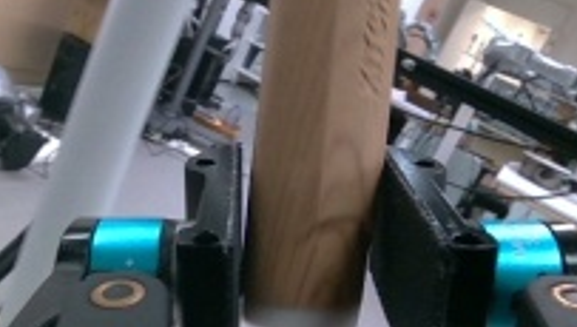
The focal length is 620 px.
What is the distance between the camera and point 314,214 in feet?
0.290

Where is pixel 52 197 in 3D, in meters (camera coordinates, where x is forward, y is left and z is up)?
(0.168, 0.066, -0.010)

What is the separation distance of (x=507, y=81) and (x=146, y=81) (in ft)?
10.074

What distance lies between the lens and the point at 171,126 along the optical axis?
11.130 ft

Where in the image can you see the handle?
(322,118)

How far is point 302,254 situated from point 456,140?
3471 mm

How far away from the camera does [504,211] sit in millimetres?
3388

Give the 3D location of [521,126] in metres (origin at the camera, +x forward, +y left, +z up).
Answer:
(1.035, -0.379, 0.060)

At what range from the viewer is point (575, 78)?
9.140 feet

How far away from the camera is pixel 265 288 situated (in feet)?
0.297

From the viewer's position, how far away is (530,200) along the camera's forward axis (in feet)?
9.178

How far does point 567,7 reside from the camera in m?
5.084

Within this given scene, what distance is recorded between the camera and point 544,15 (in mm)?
5134

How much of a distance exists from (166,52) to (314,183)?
0.090 metres
